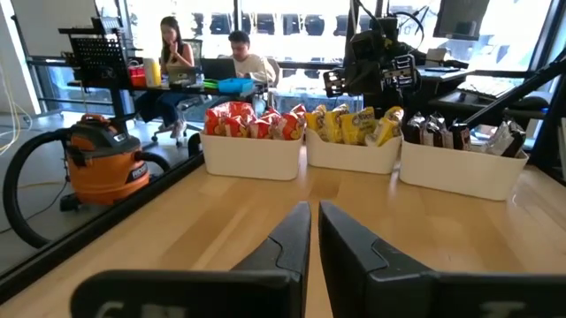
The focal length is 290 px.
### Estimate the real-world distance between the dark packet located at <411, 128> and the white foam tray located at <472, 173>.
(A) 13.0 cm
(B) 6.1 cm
A

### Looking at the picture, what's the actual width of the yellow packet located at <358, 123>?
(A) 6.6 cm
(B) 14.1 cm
A

